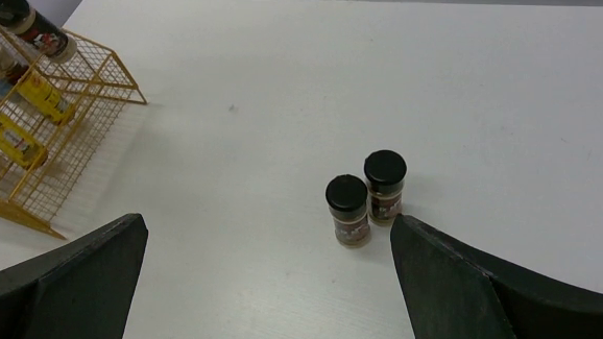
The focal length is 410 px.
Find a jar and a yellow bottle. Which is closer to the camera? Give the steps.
Jar: pixel (346, 193), depth ≈ 39.8 cm
Yellow bottle: pixel (15, 141), depth ≈ 57.4 cm
Compare the depths: 39.8 < 57.4
Answer: jar
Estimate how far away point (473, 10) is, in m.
0.63
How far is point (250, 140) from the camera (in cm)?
59.3
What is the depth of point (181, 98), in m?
0.67
